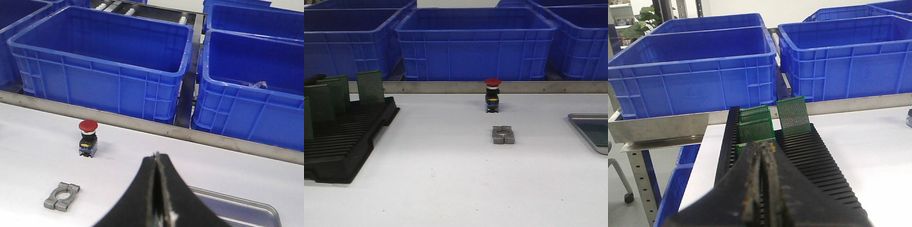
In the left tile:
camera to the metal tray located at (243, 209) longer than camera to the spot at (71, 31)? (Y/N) N.
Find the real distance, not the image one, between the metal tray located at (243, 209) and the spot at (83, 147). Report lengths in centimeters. 33.4 cm.
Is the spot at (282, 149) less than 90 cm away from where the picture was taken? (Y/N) Y.
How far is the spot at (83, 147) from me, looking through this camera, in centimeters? 51.9 cm.
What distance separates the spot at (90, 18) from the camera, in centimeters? 80.5 cm.
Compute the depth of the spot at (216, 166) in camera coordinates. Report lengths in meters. 0.555 m.
